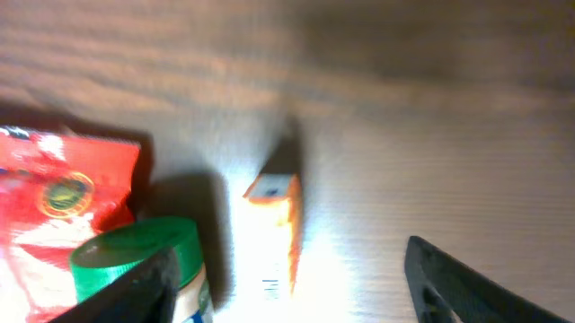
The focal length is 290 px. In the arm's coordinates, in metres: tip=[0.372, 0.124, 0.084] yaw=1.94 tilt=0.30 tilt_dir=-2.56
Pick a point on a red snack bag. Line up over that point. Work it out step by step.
Red snack bag: at (65, 173)
Spot straight below the gripper: (291, 217)
Error right in the picture: about -0.138 m
Error up in the picture: about 0.016 m
Picture right, in the arm's axes = (cos(yaw), sin(yaw)) = (cos(1.94), sin(1.94)) = (-0.361, 0.933)
Picture up, in the arm's axes = (-sin(yaw), cos(yaw)) = (-0.933, -0.361)
Move = error right * picture right + error up * picture up = -0.138 * (-0.361, 0.933) + 0.016 * (-0.933, -0.361) = (0.035, -0.135) m
New position = tip + move = (0.372, 0.124) + (0.035, -0.135) = (0.407, -0.011) m
Distance to move = sqrt(0.035^2 + (-0.135)^2) = 0.139 m
Lined up already (within 0.02 m)? 0.139 >= 0.02, so no
